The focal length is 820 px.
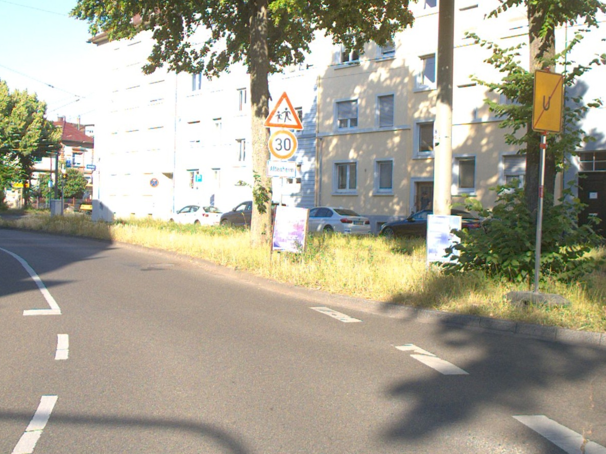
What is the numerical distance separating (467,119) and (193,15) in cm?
1569

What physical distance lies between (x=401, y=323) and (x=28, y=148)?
72.3 meters

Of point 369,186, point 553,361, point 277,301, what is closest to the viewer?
point 553,361

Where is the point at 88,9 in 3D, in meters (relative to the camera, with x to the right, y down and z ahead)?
(-5.61, -5.42, 21.23)

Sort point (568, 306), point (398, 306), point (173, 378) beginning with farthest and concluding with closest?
point (398, 306) > point (568, 306) > point (173, 378)

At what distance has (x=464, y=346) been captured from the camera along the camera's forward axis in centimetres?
862

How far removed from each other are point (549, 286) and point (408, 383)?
5.59 m

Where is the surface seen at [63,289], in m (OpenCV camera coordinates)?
(-3.97, 0.99, 13.49)

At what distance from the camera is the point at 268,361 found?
305 inches

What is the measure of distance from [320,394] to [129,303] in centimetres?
592

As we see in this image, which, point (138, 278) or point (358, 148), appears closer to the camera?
point (138, 278)

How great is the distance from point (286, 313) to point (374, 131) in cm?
2912

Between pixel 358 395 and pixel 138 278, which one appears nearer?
pixel 358 395

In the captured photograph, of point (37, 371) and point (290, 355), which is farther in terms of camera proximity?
point (290, 355)

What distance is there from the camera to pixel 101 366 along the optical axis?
7.45 m

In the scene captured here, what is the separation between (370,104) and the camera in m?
39.5

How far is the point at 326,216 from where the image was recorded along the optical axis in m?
35.4

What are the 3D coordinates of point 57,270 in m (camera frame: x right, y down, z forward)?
(-5.13, 0.87, 17.06)

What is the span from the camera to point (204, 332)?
30.8 ft

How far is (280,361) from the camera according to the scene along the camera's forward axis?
25.4ft

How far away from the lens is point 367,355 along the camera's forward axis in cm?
808

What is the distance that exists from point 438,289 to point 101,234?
64.4 feet

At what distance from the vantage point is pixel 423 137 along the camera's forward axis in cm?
3869
